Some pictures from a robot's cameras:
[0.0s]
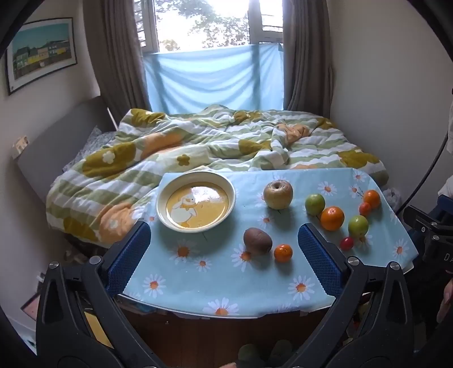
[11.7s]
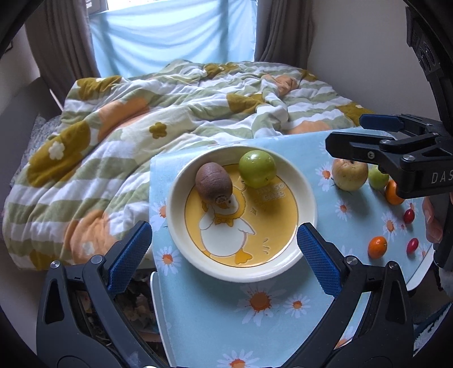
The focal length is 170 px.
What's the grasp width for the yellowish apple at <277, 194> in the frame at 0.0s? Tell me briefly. Something like 7.5 centimetres.
